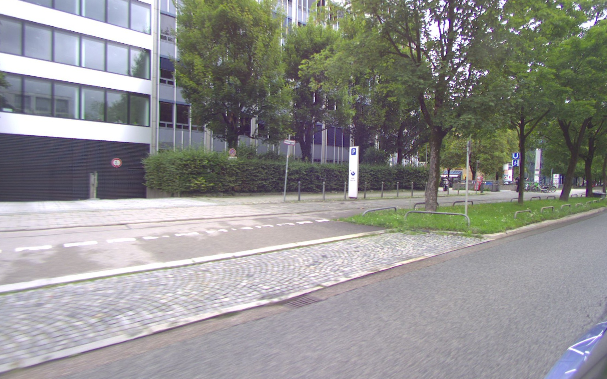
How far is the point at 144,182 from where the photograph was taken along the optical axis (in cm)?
2418

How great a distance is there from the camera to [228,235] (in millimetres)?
7943

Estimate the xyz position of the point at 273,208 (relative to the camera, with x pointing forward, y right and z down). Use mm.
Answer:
(12636, -1098, 663)

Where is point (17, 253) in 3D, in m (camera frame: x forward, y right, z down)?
(5.79, -4.81, 1.03)

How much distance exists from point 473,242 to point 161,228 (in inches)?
301

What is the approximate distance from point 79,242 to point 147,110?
66.1 feet

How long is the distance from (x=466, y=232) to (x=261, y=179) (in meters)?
13.0

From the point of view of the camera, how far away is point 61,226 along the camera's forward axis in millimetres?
7792

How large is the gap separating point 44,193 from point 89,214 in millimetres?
15101

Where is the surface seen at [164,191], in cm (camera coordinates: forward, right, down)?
(2119, -861, 13)

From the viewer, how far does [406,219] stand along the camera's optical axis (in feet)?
33.7

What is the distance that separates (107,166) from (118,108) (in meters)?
7.17

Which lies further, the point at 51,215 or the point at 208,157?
the point at 208,157

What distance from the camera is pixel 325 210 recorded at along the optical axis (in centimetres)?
1259

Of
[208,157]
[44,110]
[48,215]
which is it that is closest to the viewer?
[48,215]

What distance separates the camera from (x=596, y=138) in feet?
87.8

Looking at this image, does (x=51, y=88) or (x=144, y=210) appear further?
(x=51, y=88)

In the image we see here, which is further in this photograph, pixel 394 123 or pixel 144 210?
pixel 394 123

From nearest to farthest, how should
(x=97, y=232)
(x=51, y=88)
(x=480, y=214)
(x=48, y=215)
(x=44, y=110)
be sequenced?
(x=97, y=232), (x=48, y=215), (x=480, y=214), (x=51, y=88), (x=44, y=110)

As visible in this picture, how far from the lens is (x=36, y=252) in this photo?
19.4 feet

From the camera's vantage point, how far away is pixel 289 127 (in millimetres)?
25044

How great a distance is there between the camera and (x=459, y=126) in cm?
1131

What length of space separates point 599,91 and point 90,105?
107 ft
